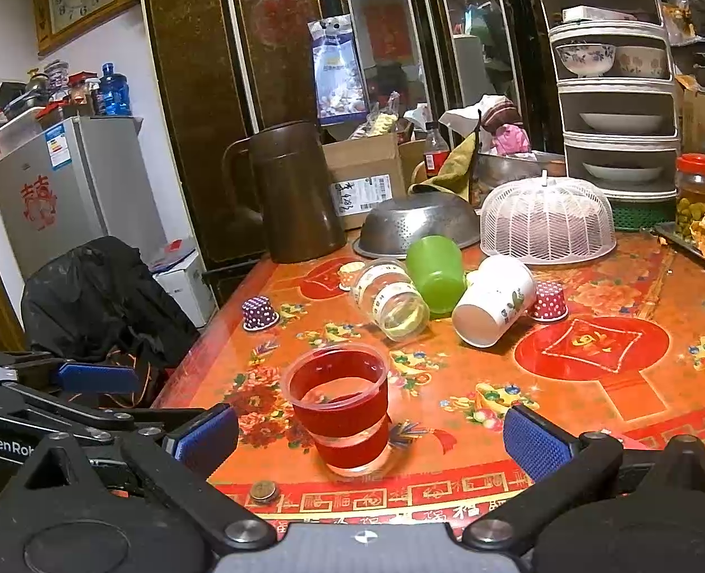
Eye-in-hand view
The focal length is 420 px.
am i right that the spot at (474, 325) is further from camera than the spot at (293, 232)
nope
The spot at (236, 489) vs the spot at (37, 283), which is nearer the lens?
the spot at (236, 489)
Let me check the distance from the spot at (236, 47) to the spot at (217, 55). In cm, please. Round it.
~7 centimeters
